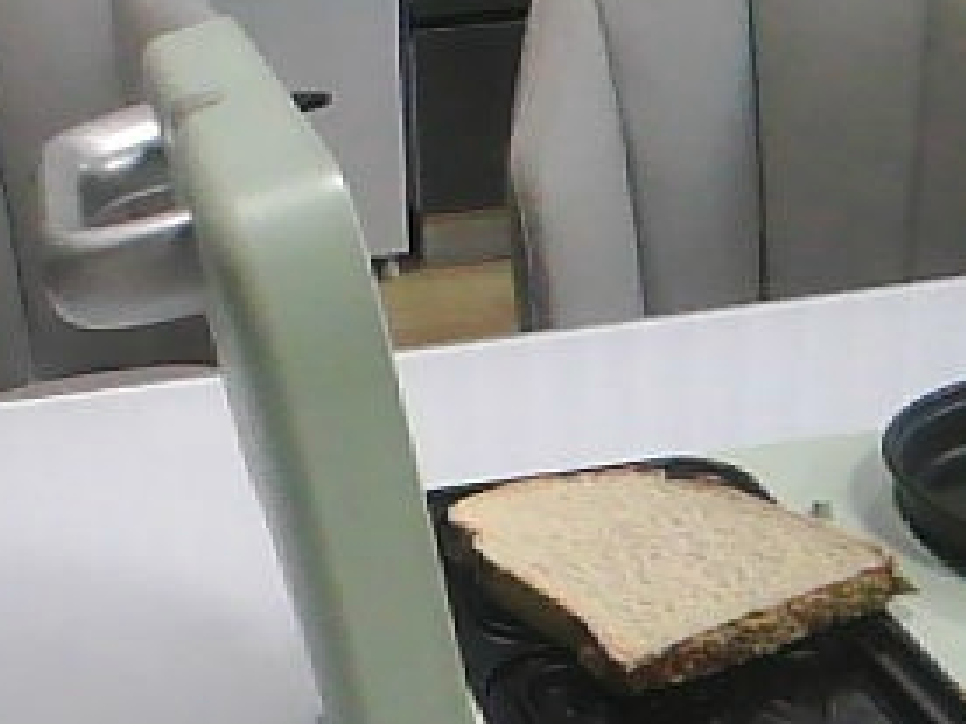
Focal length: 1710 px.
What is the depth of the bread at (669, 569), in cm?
55.0
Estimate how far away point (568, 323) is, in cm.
135.0
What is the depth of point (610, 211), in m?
1.373
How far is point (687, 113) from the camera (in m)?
1.406
